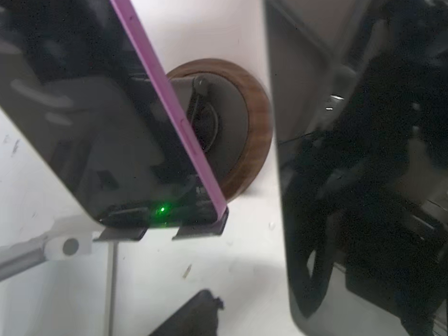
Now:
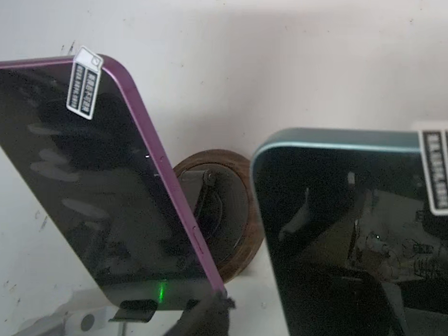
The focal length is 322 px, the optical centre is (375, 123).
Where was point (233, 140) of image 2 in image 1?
[227, 48]
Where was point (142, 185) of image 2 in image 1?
[111, 57]
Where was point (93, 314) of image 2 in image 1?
[76, 239]
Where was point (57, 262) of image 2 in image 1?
[35, 189]
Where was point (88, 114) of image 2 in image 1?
out of view
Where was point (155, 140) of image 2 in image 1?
out of view
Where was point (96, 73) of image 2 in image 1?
out of view
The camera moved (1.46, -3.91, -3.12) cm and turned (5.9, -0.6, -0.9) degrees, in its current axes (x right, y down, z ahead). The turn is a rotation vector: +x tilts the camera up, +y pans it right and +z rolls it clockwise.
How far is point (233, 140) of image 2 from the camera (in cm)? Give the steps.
Match in image 1: (227, 48)
Lens distortion: small, but non-square pixels can throw off triangulation
Estimated depth ~ 25.9 cm
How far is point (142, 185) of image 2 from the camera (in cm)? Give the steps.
Match in image 1: (111, 57)
Lens distortion: small, but non-square pixels can throw off triangulation
Estimated depth ~ 15.1 cm
